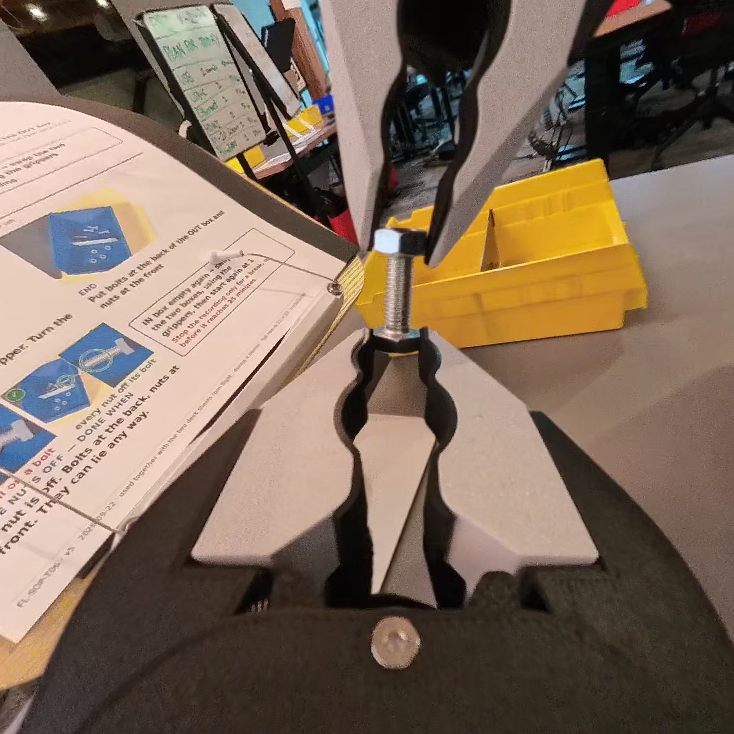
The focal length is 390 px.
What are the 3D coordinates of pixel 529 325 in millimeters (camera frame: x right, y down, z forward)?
(177, -44, 403)

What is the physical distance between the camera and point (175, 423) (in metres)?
0.228

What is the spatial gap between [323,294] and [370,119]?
0.182m

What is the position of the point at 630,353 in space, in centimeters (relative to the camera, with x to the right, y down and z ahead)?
(25.4, -1.3, 35.0)

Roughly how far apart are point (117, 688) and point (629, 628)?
6.8cm

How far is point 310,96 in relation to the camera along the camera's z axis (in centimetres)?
412.6

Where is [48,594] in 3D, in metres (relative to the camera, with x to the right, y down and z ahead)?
(-0.136, 0.099, 0.179)

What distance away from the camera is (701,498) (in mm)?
244

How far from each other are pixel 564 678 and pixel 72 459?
237 millimetres

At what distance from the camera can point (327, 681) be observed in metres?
0.046

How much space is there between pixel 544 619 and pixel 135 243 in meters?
0.319

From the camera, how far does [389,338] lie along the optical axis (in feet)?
0.435

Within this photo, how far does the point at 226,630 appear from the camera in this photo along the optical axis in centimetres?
5.1

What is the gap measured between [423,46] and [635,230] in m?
0.460

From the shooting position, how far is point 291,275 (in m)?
0.306

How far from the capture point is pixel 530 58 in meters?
0.102

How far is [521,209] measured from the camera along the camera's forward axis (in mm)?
506

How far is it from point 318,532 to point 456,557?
2.6 cm
